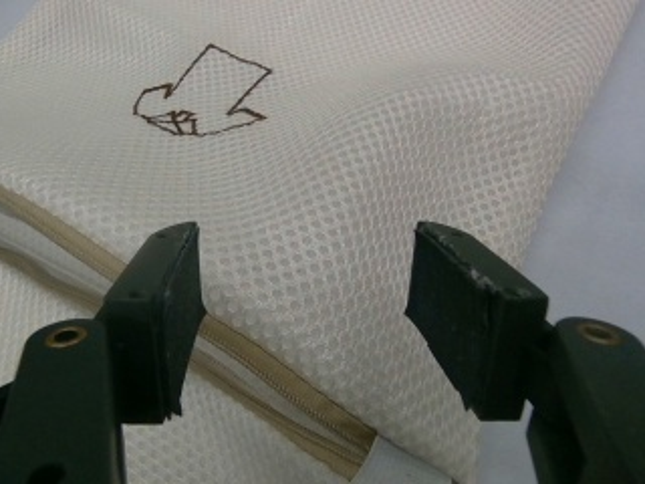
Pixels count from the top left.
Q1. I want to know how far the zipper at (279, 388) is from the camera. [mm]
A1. Maybe 121 millimeters.

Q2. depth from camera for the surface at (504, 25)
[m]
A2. I'd estimate 0.206 meters.

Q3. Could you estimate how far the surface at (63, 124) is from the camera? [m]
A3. Its depth is about 0.185 meters.

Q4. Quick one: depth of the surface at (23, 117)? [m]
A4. About 0.189 meters from the camera.

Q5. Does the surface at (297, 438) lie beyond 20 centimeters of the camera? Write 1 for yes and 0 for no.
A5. 0

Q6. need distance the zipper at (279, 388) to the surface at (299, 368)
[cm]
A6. Roughly 1.0 centimeters in a straight line.

